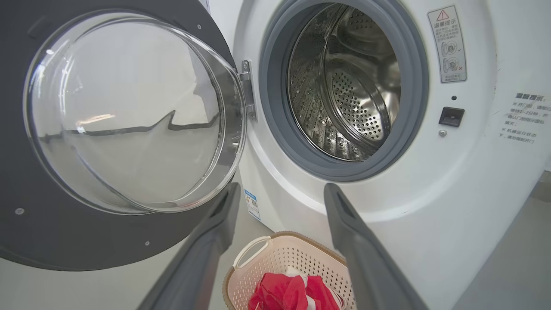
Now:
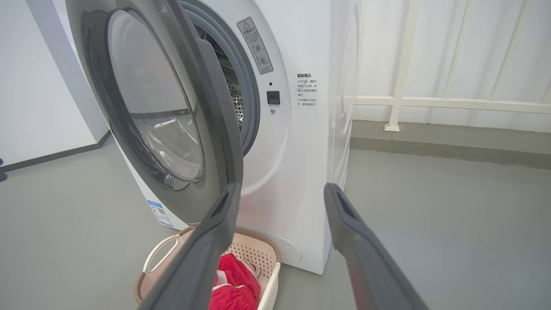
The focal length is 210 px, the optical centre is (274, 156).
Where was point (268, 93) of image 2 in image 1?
[445, 109]
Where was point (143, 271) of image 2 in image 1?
[233, 266]
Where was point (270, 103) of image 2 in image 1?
[443, 123]
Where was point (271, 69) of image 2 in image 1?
[463, 79]
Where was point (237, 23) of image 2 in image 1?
[429, 12]
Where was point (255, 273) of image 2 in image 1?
[342, 307]
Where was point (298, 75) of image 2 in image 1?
[518, 94]
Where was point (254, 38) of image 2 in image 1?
[449, 34]
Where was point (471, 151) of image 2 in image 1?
out of view
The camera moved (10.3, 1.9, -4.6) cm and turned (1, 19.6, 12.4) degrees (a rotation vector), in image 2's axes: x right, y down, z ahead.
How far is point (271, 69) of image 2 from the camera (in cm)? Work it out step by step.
In image 1: (463, 79)
Lens distortion: too large to triangulate
Depth by eye ~ 32.0 cm
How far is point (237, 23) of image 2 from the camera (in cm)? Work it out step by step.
In image 1: (429, 12)
Lens distortion: too large to triangulate
Depth by eye ~ 30.4 cm
